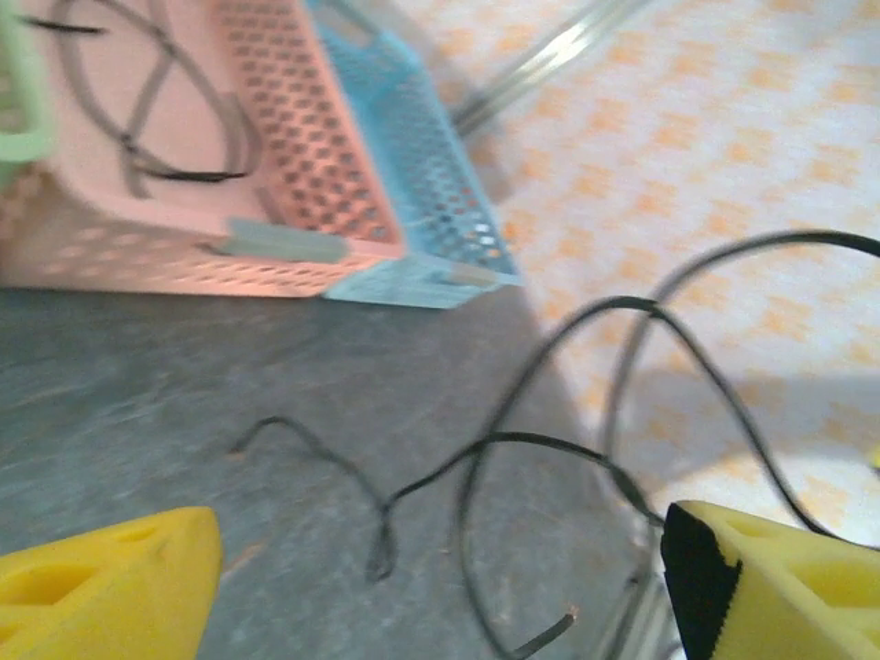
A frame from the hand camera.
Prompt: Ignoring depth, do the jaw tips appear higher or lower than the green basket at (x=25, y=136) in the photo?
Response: lower

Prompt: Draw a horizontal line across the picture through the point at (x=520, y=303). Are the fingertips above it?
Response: no

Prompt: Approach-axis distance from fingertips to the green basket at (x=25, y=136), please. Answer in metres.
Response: 0.111

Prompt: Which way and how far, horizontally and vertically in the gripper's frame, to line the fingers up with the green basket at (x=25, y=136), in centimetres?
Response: left: 13.4, then up: 5.3

